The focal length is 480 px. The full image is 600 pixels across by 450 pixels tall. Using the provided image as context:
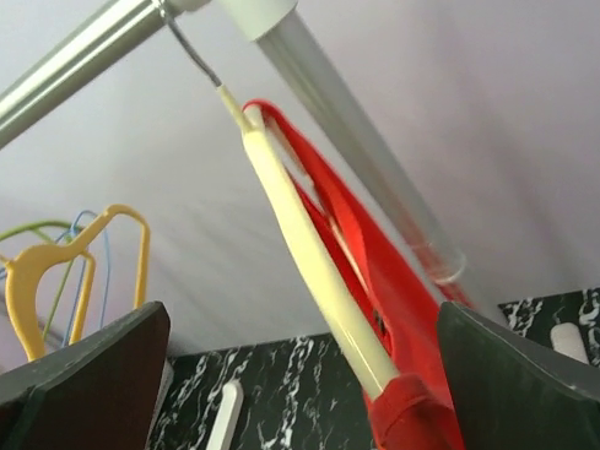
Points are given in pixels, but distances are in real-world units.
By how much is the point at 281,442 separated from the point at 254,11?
645mm

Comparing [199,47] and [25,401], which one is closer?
[25,401]

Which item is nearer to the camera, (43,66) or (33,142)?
(43,66)

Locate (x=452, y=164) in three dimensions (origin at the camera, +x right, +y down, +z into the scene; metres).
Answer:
(0.164, -0.064, 0.518)

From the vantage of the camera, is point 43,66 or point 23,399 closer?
point 23,399

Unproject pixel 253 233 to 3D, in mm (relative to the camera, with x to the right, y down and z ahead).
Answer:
(-64, 12, 666)

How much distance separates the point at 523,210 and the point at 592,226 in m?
0.078

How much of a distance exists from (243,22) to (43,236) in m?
0.660

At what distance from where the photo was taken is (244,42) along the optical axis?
0.474 m

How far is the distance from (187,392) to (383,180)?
78.6 centimetres

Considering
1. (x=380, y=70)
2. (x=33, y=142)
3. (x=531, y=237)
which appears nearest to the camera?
(x=380, y=70)

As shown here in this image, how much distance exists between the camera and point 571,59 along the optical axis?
0.416 m

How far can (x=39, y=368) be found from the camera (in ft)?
0.297

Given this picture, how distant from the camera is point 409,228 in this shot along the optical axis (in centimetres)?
24.0

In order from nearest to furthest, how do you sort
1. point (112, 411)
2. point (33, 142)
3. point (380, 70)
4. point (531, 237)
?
point (112, 411), point (380, 70), point (531, 237), point (33, 142)

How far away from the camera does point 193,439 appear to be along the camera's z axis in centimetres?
79.2

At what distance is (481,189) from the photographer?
0.532 meters

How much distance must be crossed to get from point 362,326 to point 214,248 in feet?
1.906

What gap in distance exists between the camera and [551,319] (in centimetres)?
59.4

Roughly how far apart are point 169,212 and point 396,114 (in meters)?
0.346

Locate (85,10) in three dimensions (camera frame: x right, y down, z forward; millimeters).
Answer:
(-216, -215, 491)

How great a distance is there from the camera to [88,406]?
3.64 inches

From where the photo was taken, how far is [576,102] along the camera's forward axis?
0.440 meters
